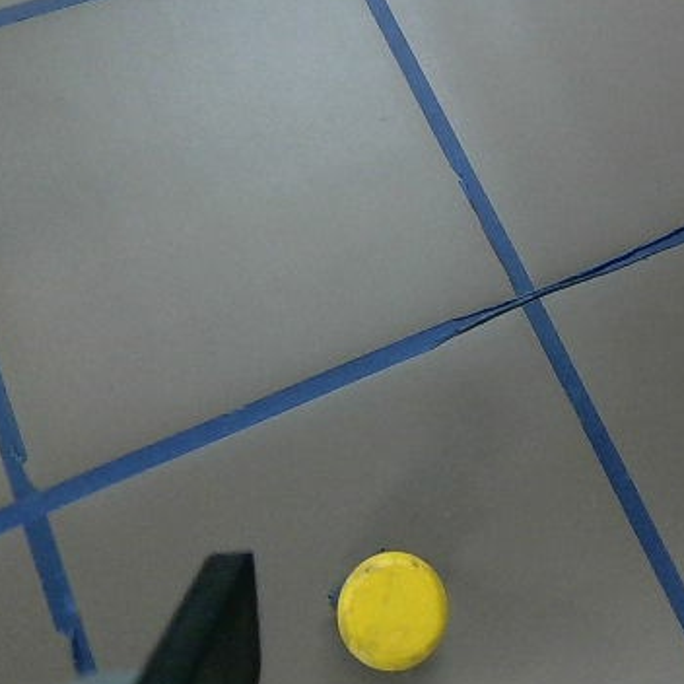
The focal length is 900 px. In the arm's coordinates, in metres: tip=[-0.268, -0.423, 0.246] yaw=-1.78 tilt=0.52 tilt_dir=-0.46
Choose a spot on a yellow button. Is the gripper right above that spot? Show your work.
Yellow button: at (395, 601)
Spot straight below the gripper: (429, 593)
Gap right in the picture ~ -0.012 m
Gap up in the picture ~ -0.002 m
Picture right, in the arm's axes = (cos(yaw), sin(yaw)) = (cos(-1.78), sin(-1.78)) = (-0.208, -0.978)
Picture up, in the arm's axes = (-sin(yaw), cos(yaw)) = (0.978, -0.208)
Move = gap right * picture right + gap up * picture up = -0.012 * (-0.208, -0.978) + (-0.002) * (0.978, -0.208) = (0.001, 0.012) m
New position = tip + move = (-0.268, -0.423) + (0.001, 0.012) = (-0.267, -0.411) m
Distance to move = sqrt(0.001**2 + 0.012**2) = 0.012 m
Lined up (within 0.02 m)? 0.012 < 0.02, so yes
